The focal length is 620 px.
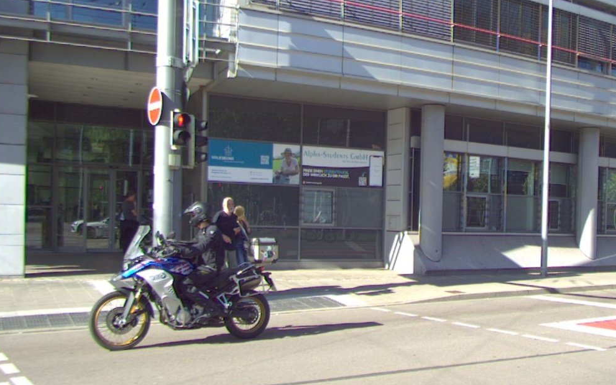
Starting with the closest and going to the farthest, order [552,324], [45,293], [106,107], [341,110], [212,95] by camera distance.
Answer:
[552,324] → [45,293] → [212,95] → [341,110] → [106,107]

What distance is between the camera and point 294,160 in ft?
53.0

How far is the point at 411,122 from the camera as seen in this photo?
16.4 metres

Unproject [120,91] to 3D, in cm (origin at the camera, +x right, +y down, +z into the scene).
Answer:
(-487, -256, 1712)

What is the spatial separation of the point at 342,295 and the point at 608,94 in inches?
438

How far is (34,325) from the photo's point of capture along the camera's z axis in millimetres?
9095

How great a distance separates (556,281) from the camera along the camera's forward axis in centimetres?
1427

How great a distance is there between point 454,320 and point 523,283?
5.19 meters

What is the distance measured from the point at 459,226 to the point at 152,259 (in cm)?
1122

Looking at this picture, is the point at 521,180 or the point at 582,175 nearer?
the point at 582,175

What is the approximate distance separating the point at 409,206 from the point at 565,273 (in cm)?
458

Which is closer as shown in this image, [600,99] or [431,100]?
[431,100]

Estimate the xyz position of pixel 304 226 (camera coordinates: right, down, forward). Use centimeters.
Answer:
(-4, 85, 1625)

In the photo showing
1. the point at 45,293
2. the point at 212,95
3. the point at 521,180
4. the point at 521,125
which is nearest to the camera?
the point at 45,293

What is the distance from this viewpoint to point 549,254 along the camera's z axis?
1604 centimetres

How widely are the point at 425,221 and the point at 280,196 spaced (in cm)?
381

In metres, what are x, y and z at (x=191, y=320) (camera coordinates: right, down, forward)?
(-1.42, 1.52, 7.74)

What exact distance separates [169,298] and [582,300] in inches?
325

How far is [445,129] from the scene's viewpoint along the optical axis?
55.3 feet

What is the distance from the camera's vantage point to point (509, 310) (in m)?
10.2

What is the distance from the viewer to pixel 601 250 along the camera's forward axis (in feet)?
60.5

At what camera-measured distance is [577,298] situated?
39.1 ft

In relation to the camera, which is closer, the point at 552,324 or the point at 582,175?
the point at 552,324
